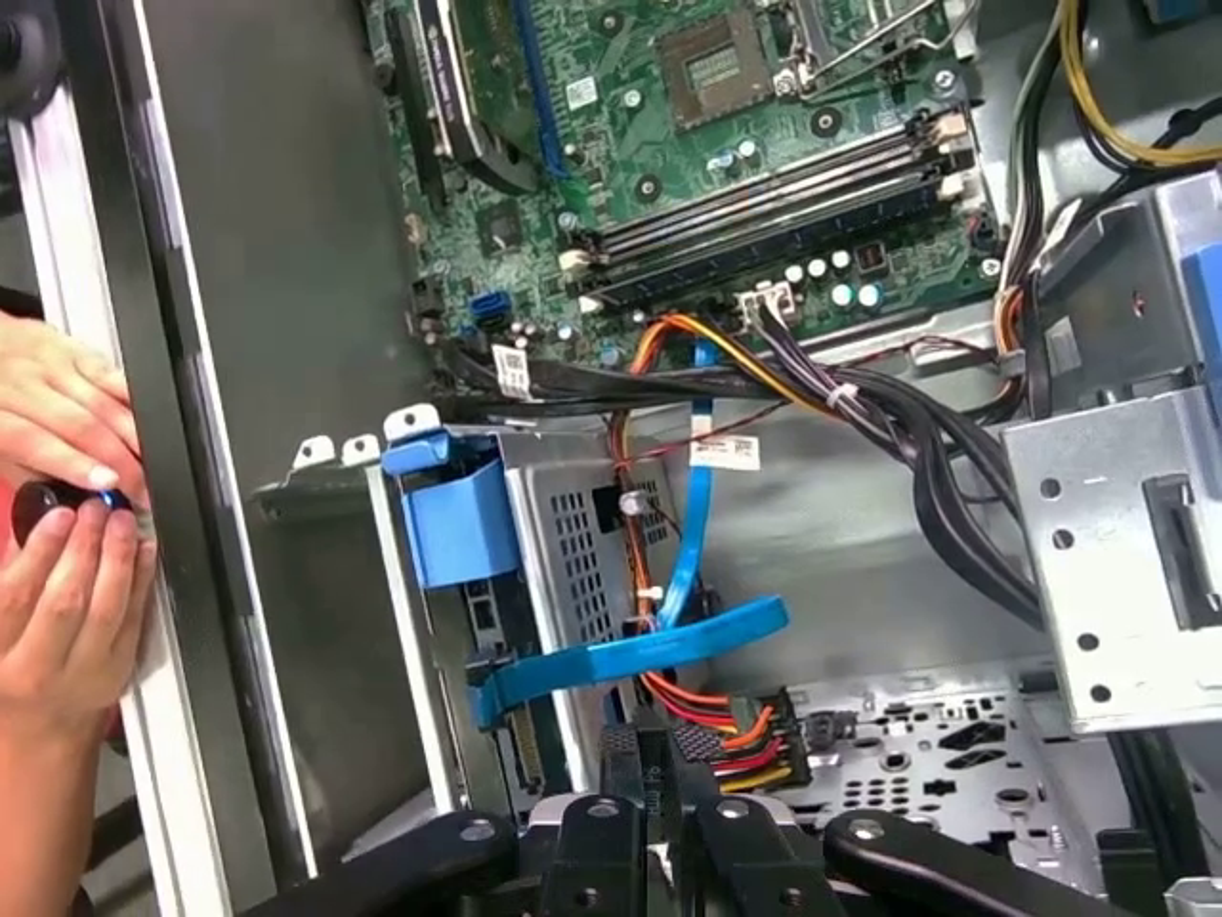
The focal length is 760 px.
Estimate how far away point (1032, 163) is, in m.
0.27
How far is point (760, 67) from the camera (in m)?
0.30
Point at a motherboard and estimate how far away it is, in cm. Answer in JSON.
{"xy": [617, 163], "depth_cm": 32.8}
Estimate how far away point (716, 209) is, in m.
0.31
